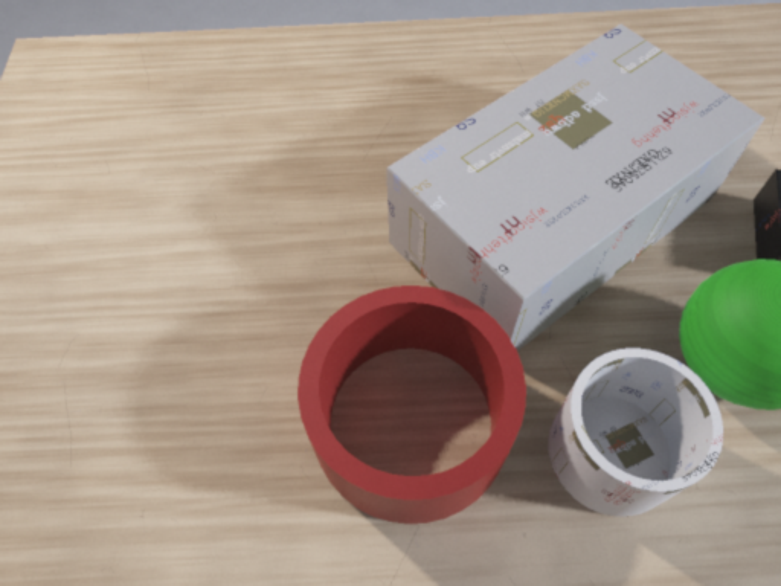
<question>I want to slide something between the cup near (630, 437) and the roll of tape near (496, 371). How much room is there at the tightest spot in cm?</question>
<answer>2</answer>
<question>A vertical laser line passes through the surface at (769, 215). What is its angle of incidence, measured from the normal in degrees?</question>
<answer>90</answer>
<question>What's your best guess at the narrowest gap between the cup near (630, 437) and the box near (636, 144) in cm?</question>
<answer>3</answer>
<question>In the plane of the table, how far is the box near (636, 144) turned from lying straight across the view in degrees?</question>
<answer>38</answer>
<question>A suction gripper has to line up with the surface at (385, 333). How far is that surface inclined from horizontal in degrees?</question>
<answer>90</answer>
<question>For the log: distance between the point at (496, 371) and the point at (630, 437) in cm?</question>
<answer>7</answer>
